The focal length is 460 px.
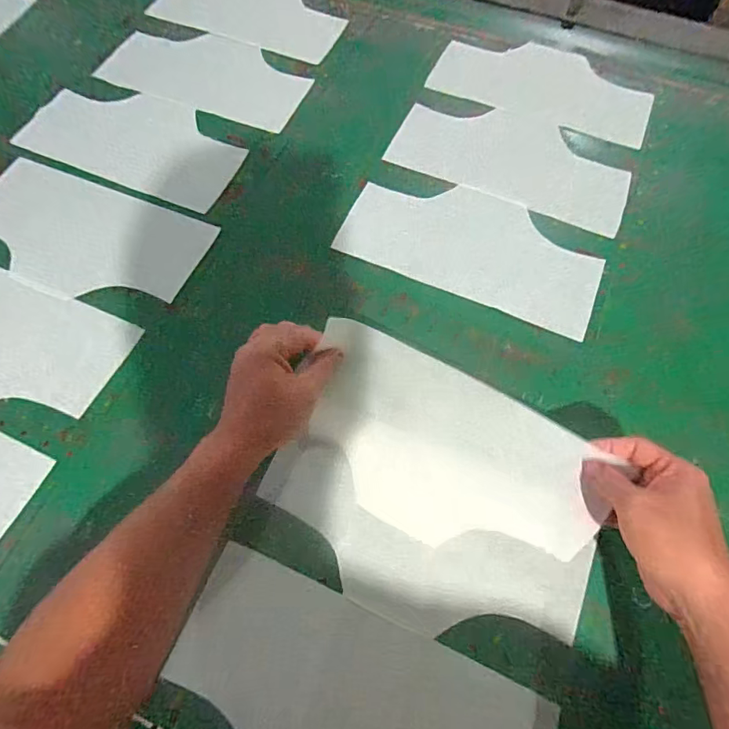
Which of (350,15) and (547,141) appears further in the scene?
(350,15)

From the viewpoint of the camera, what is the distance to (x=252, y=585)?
438 mm

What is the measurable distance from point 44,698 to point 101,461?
0.240 metres

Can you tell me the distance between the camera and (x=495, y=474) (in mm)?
447

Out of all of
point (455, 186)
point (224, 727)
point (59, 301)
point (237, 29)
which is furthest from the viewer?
point (237, 29)

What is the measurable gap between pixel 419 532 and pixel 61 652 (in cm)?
29.5

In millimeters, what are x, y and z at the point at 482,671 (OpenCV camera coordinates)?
(105, 274, 411)

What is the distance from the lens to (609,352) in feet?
1.742

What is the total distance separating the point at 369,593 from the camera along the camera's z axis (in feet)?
1.432

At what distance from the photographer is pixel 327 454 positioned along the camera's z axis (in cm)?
47.3

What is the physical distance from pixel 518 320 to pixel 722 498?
273 mm

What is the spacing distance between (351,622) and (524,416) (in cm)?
25.1

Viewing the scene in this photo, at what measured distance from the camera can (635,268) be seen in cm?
57.4

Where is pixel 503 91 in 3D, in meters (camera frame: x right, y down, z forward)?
(0.209, -0.412, 0.695)

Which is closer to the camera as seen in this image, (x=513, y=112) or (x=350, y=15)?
(x=513, y=112)

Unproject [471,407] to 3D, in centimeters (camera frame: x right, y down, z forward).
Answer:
(10.5, 4.1, 44.9)

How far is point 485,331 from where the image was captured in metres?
0.542

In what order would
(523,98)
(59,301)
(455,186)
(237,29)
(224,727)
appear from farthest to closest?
(237,29)
(523,98)
(455,186)
(59,301)
(224,727)

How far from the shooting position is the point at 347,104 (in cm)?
70.4

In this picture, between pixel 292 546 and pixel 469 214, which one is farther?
pixel 469 214

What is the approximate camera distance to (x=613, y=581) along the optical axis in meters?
0.436

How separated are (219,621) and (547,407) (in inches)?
15.53

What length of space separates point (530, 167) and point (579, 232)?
12.6 cm
